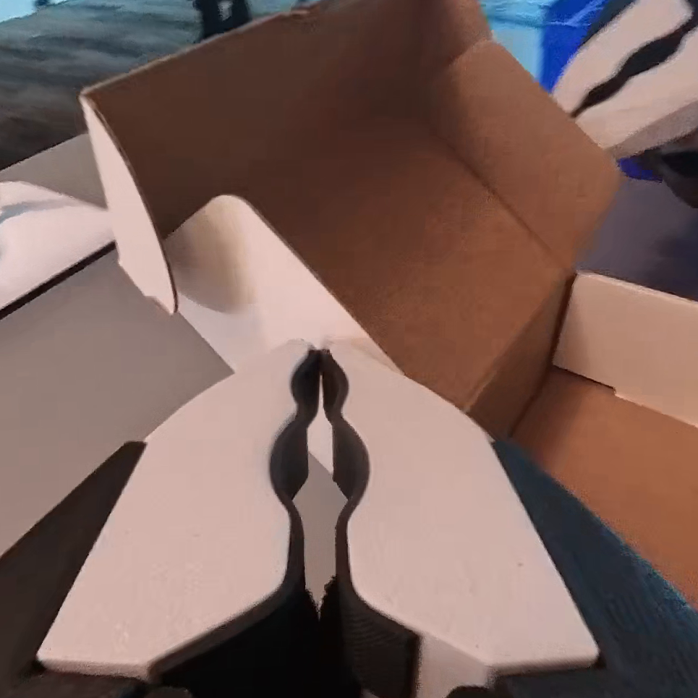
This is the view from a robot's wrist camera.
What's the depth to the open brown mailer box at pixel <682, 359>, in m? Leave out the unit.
0.243

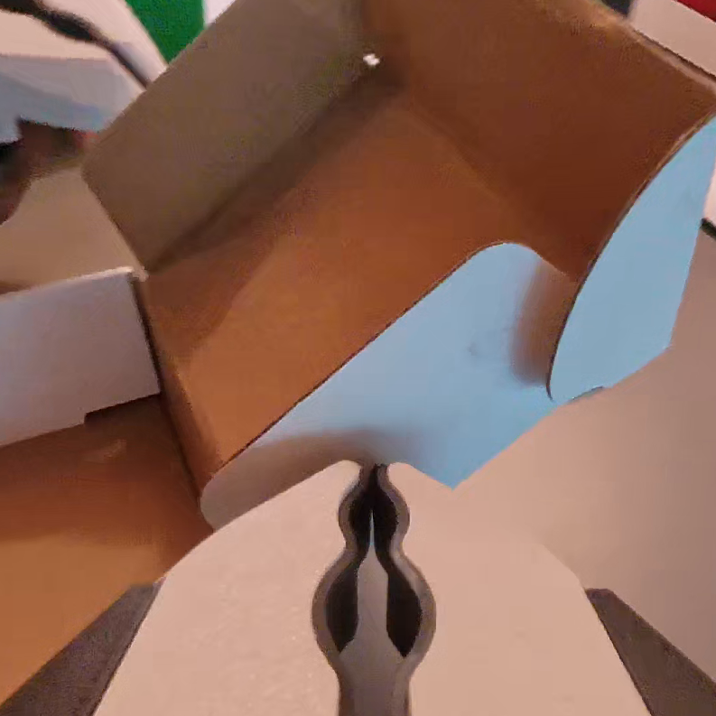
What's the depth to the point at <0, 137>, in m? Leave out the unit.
0.252

